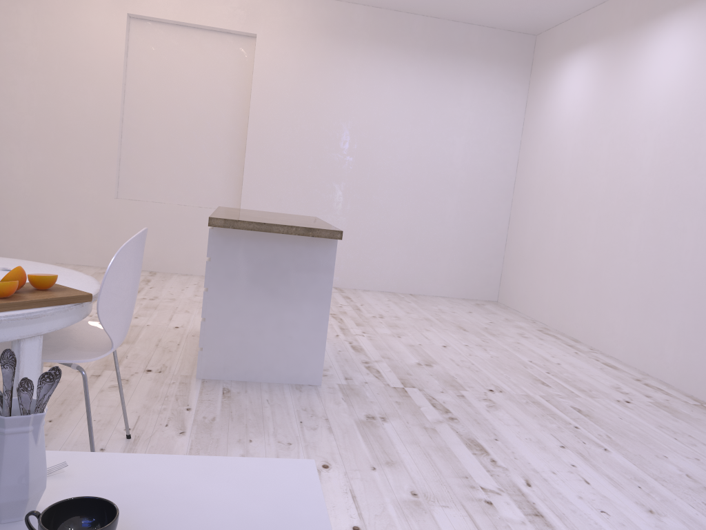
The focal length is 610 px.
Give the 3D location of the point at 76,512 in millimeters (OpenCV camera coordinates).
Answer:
(-311, 278, 686)

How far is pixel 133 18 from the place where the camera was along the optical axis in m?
6.00

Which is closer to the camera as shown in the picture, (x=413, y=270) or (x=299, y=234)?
(x=299, y=234)

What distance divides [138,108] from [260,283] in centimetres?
381

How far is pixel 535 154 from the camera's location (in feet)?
20.9

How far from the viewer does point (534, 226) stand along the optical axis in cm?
624

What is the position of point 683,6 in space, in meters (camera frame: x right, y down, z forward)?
(2.35, -1.84, 4.35)

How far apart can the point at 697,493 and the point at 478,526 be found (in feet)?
3.54

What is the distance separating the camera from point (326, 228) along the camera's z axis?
3.11 meters

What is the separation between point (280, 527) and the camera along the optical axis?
0.76 m

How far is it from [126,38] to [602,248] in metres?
4.81

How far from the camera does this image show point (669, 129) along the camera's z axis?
172 inches

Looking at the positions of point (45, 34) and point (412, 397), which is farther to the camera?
point (45, 34)

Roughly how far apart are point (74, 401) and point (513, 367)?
2.72 metres

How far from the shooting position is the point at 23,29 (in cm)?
573

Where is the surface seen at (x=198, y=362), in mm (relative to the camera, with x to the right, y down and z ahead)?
(-793, 500, 3134)

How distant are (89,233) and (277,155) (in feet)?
6.63

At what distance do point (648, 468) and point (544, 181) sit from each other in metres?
3.91

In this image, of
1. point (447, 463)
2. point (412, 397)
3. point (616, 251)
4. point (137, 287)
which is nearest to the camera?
point (137, 287)

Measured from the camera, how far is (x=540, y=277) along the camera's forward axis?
6024mm

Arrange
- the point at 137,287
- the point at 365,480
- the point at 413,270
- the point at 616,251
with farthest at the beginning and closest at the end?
the point at 413,270
the point at 616,251
the point at 365,480
the point at 137,287

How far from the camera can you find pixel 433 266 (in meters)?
6.75

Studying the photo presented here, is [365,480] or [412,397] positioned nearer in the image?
[365,480]
